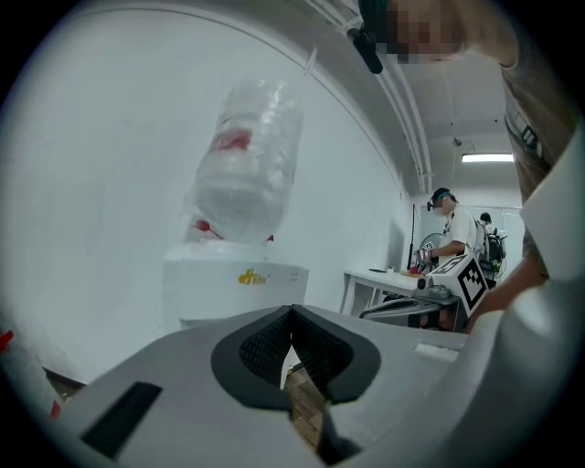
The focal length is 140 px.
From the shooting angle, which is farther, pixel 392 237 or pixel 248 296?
pixel 392 237

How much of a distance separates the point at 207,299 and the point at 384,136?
9.061 feet

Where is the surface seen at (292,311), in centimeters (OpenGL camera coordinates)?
(0.0, -6.0, -10.0)

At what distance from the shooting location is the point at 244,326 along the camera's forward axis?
69 millimetres

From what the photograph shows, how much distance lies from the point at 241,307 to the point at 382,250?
71.95 inches

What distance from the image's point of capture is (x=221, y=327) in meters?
0.064

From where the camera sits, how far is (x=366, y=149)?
4.019 ft

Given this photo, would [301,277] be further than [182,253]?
Yes

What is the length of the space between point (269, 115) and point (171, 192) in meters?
0.381

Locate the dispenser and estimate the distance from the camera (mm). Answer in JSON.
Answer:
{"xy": [236, 284], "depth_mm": 223}

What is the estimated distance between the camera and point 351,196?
1.018 m

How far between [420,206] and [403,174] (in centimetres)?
132.0

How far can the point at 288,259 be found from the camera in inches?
26.27

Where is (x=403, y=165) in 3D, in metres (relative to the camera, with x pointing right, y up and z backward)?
(2.569, 1.596, -2.512)

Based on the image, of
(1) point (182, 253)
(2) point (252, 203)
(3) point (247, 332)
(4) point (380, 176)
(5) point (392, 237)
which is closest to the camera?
(3) point (247, 332)

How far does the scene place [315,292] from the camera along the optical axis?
31.84 inches

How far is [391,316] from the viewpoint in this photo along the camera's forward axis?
0.455 ft

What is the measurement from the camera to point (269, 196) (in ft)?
1.025
